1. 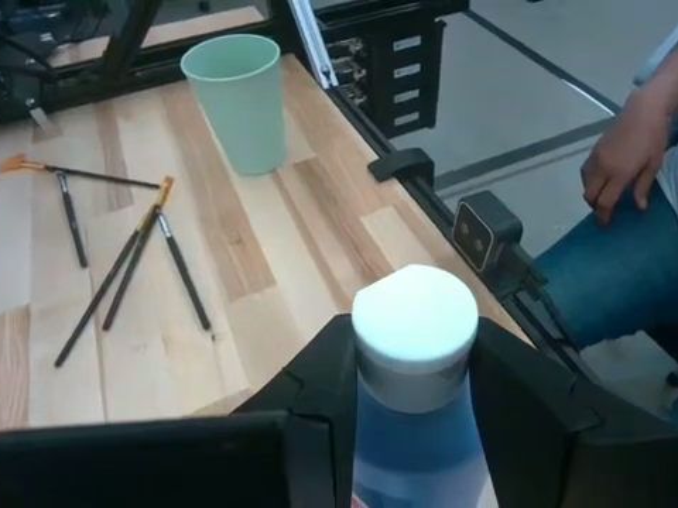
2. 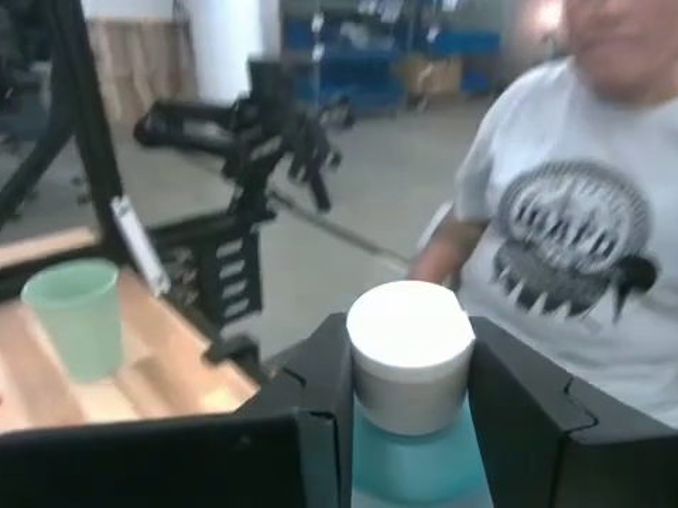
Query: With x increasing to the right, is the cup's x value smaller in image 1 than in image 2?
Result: no
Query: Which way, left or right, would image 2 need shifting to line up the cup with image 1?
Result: right
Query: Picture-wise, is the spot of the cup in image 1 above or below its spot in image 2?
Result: above
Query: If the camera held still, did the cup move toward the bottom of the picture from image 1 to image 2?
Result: yes
